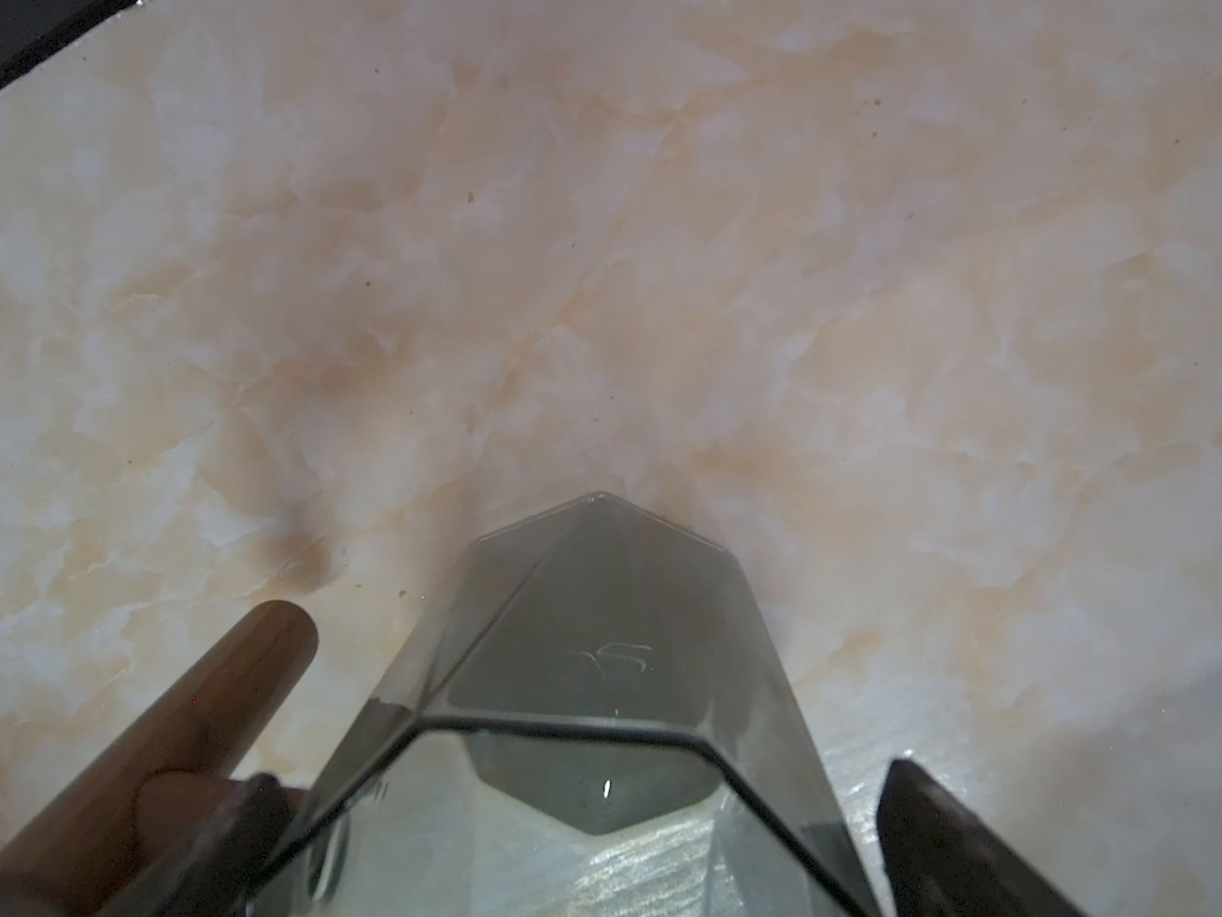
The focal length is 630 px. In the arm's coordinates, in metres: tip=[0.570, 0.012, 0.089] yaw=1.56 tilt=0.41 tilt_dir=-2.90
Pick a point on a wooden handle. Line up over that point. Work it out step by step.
Wooden handle: pixel (69, 861)
Where the gripper would land: (607, 619)
Gap right in the image ~ -0.067 m
Gap up in the image ~ -0.002 m
Image right, in the arm's axes = (cos(yaw), sin(yaw)) = (cos(1.56), sin(1.56)) = (0.011, 1.000)
Image up, in the arm's axes = (-sin(yaw), cos(yaw)) = (-1.000, 0.011)
Move = gap right * image right + gap up * image up = -0.067 * (0.011, 1.000) + (-0.002) * (-1.000, 0.011) = (0.001, -0.067) m
New position = tip + move = (0.570, 0.012) + (0.001, -0.067) = (0.571, -0.055) m
Distance to move = sqrt(0.001**2 + (-0.067)**2) = 0.067 m
Lined up before the move (within 0.02 m)? 0.067 >= 0.02, so no
